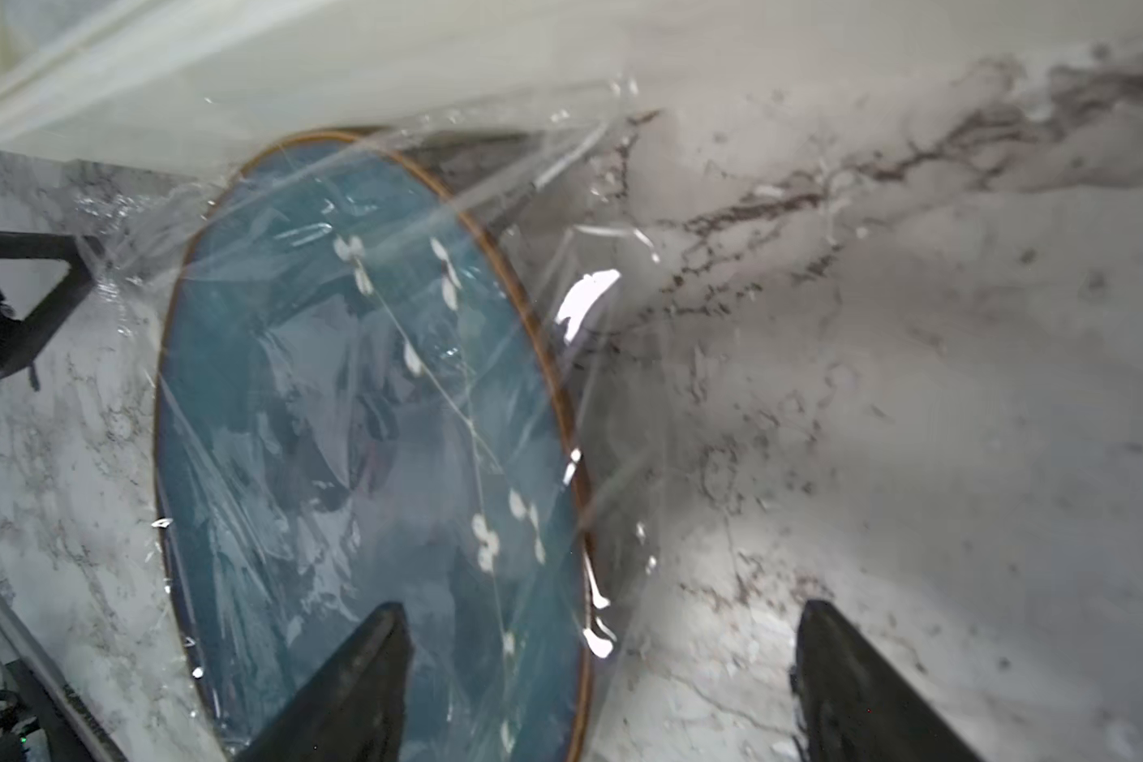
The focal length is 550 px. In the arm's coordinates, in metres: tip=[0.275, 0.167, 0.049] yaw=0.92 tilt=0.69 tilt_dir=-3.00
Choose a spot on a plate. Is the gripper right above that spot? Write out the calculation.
Plate: pixel (370, 471)
Where the gripper would land: (685, 549)
Offset right in the image ≈ -0.096 m
Offset up in the image ≈ 0.009 m
Image right, in the arm's axes = (cos(yaw), sin(yaw)) = (cos(0.92), sin(0.92)) = (0.606, 0.796)
Image up, in the arm's axes = (-sin(yaw), cos(yaw)) = (-0.796, 0.606)
Move = offset right × image right + offset up × image up = -0.096 × (0.606, 0.796) + 0.009 × (-0.796, 0.606) = (-0.065, -0.071) m
New position = tip + move = (0.275, 0.167) + (-0.065, -0.071) = (0.210, 0.096) m
Distance to move = √((-0.065)² + (-0.071)²) = 0.096 m
Lined up (within 0.02 m)? 0.096 ≥ 0.02, so no
